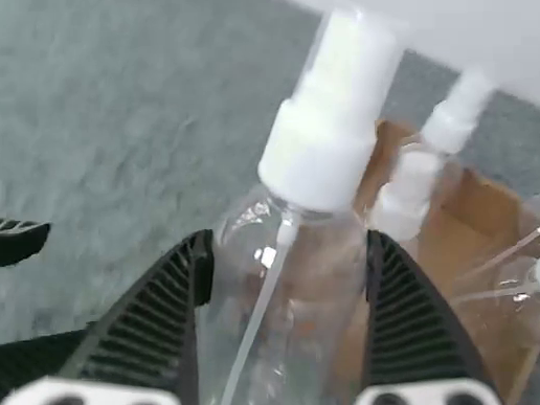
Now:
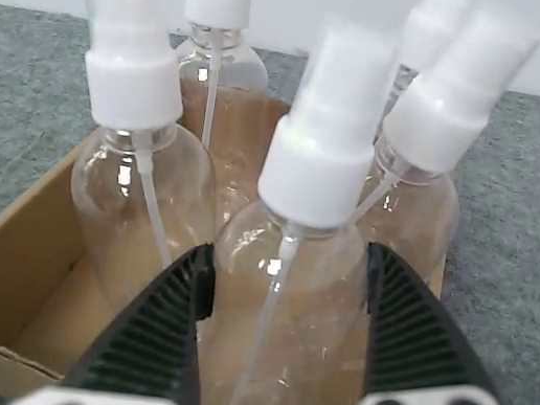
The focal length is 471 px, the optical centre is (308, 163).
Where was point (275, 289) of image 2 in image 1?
moved
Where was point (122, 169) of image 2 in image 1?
hidden
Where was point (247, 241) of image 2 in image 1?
moved
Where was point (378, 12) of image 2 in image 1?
out of view
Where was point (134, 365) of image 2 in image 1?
on the gripper
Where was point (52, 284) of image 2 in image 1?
hidden
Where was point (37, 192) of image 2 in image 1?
hidden
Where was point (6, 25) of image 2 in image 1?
[252, 11]
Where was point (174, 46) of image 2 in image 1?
hidden
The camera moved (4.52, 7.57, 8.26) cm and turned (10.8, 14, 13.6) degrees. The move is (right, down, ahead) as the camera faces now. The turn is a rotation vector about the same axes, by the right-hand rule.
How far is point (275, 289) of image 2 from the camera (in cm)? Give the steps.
In image 1: it moved, so can't triangulate
Estimated depth ≈ 10.7 cm
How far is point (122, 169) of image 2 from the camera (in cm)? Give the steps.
In image 1: hidden, so can't triangulate
Estimated depth ≈ 13.6 cm
